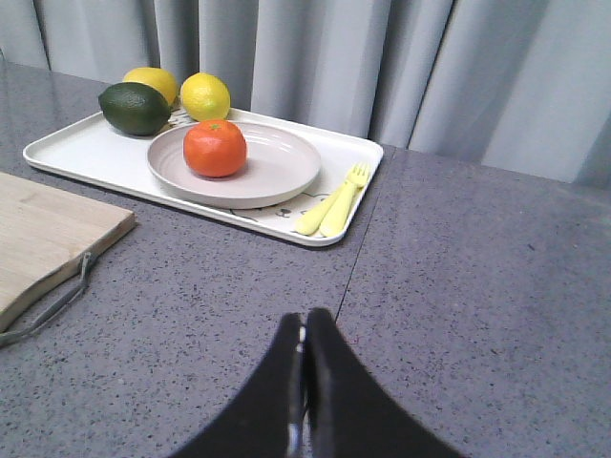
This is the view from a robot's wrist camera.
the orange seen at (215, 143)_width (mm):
68
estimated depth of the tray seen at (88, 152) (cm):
56.8
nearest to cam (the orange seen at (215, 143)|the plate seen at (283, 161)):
orange
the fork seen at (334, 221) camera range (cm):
47.4
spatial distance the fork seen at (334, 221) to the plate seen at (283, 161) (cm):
15.7
